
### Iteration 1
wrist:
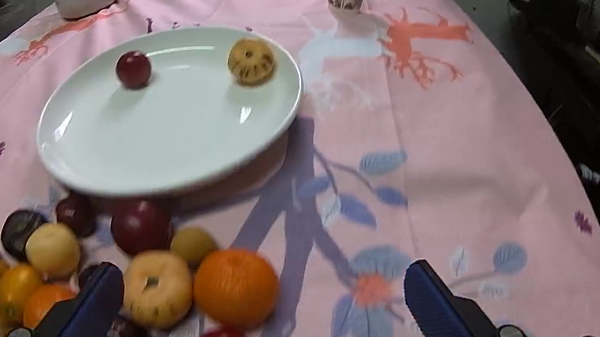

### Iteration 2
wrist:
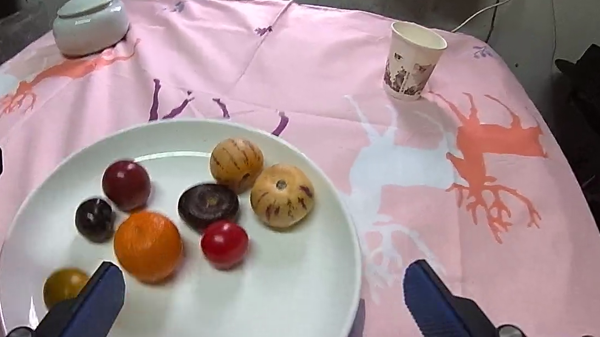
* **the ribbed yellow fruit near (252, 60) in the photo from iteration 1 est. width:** 4.9 centimeters
